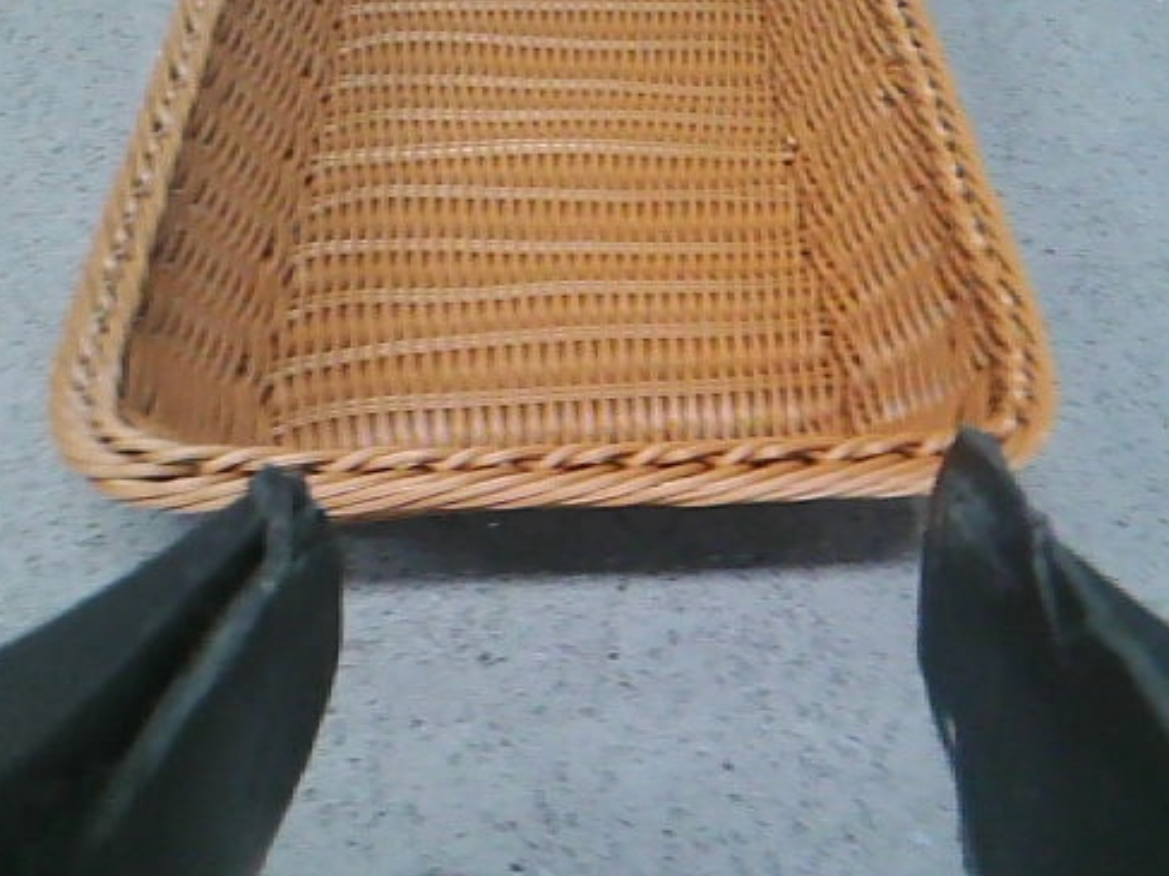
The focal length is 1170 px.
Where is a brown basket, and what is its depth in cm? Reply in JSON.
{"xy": [553, 176], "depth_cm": 41.2}
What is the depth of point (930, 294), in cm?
34.0
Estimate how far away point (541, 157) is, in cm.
41.9
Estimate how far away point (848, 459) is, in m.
0.277
